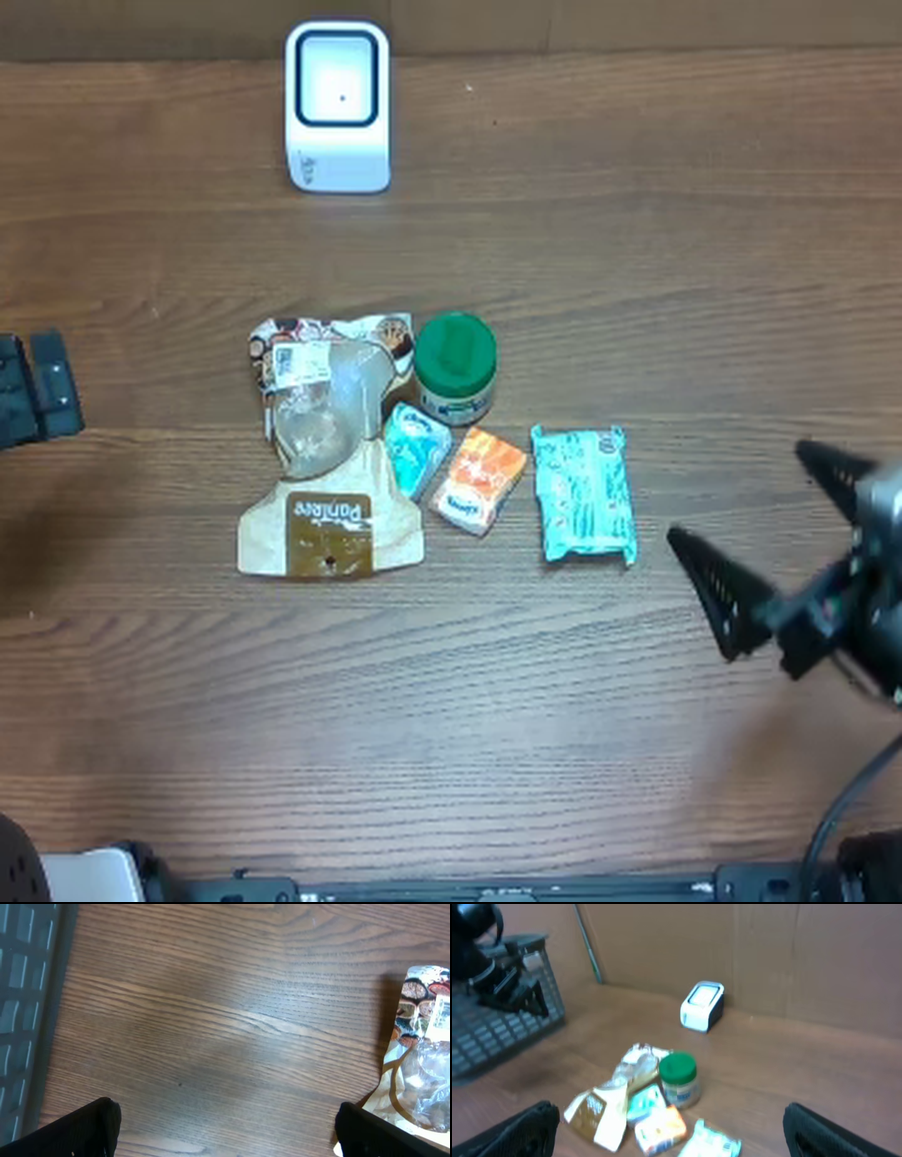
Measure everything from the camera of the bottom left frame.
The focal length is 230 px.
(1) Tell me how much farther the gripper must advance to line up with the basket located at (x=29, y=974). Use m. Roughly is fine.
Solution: ~0.14 m
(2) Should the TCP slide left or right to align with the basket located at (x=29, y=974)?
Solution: Left
